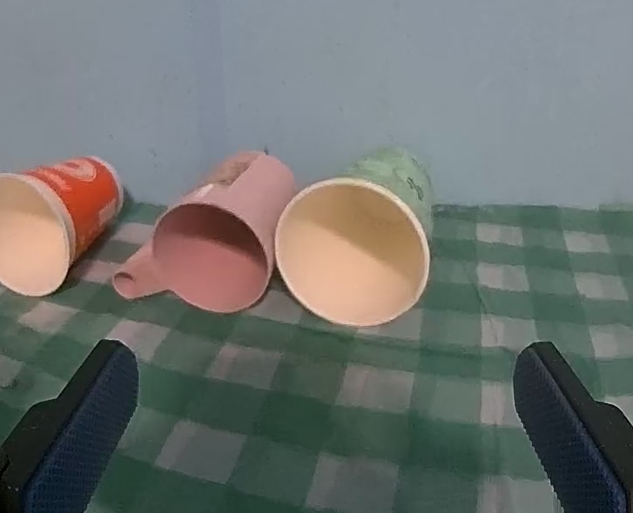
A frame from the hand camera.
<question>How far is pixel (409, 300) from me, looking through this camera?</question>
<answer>29.3cm</answer>
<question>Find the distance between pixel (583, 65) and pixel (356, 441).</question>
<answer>31.3cm</answer>
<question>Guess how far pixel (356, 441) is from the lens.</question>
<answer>23.5cm</answer>
